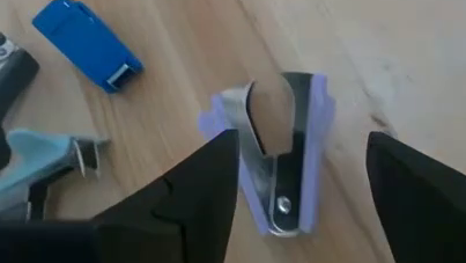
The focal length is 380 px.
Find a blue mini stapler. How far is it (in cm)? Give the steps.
Position in the image: (86, 44)
Edges: (48, 4), (127, 80)
Apparent span = √((127 - 48)² + (80 - 4)²) = 110 px
Actual span ≈ 4.0 cm
Depth = focal length × actual span / apparent span = 380 × 4.0 / 110 = 13.8 cm
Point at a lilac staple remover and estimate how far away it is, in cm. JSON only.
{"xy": [289, 175], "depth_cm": 12.5}
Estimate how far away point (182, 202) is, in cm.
6.5
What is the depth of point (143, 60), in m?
0.159
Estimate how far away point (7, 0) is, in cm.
17.7
